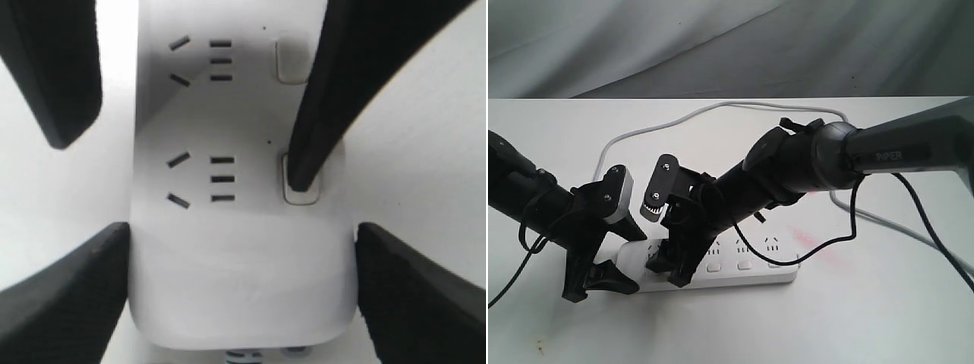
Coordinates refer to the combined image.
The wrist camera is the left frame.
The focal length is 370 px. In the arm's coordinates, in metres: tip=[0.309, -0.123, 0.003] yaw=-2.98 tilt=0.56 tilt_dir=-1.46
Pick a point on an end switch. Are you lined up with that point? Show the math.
End switch: pixel (302, 195)
Where the gripper would land: (246, 264)
Error right in the image ≈ 0.017 m
Error up in the image ≈ 0.022 m
Image right, in the arm's axes = (cos(yaw), sin(yaw)) = (cos(-2.98), sin(-2.98)) = (-0.987, -0.161)
Image up, in the arm's axes = (-sin(yaw), cos(yaw)) = (0.161, -0.987)
Move = error right × image right + error up × image up = 0.017 × (-0.987, -0.161) + 0.022 × (0.161, -0.987) = (-0.013, -0.024) m
New position = tip + move = (0.309, -0.123) + (-0.013, -0.024) = (0.296, -0.147) m
Distance to move = √((-0.013)² + (-0.024)²) = 0.027 m
Lined up (within 0.02 m)? 0.027 ≥ 0.02, so no
